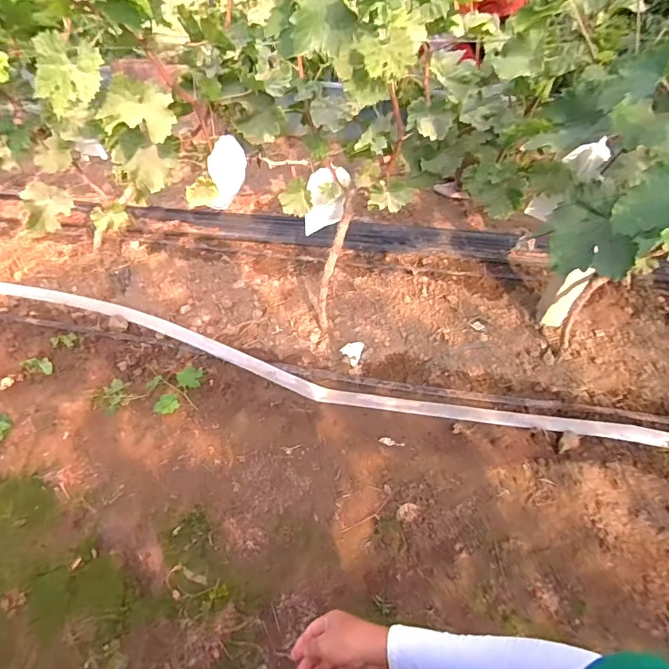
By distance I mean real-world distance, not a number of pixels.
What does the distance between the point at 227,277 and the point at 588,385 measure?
179.2 cm

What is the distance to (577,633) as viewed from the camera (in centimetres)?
140.7

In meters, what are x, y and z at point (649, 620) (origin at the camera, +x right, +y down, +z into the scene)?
(0.999, 0.906, 1.439)

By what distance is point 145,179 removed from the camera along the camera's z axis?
1353 millimetres

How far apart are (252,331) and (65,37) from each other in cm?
127.6

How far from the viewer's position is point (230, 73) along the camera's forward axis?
1.51m

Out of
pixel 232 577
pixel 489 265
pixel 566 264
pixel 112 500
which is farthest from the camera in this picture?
pixel 489 265

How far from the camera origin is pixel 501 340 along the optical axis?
81.91 inches

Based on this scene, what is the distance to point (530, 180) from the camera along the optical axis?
4.966 ft

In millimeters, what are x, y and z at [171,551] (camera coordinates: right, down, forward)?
(-545, 724, 1514)

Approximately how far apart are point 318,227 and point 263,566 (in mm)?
1302

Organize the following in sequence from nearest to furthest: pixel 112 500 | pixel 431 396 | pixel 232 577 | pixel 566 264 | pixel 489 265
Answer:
1. pixel 566 264
2. pixel 232 577
3. pixel 112 500
4. pixel 431 396
5. pixel 489 265

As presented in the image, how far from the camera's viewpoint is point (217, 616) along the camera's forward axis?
138.1 cm

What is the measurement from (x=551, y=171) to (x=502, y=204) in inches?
11.30

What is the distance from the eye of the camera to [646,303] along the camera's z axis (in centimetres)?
238.3

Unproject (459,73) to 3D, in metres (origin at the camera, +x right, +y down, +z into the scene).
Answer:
(0.323, -0.673, 1.171)

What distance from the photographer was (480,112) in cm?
137.3

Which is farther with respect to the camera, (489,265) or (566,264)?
(489,265)

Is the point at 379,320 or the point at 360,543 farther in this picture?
the point at 379,320

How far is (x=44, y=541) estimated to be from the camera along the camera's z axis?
1.54 m

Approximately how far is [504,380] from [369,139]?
3.704 ft

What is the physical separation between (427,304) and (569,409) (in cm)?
77.2

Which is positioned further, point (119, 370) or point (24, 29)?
point (119, 370)
